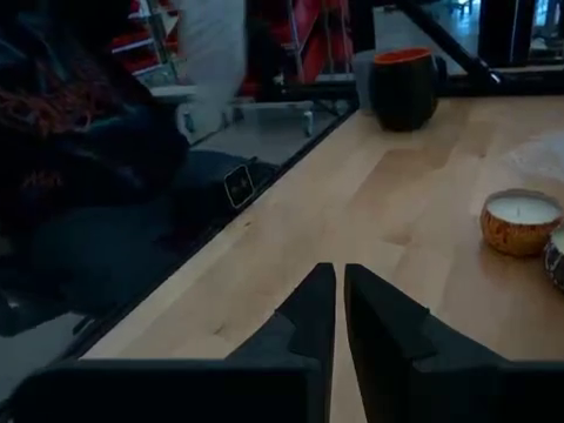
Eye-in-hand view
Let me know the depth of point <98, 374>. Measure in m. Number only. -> 0.034
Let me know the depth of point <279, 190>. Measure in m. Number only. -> 0.502
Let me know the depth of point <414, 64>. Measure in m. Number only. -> 0.557
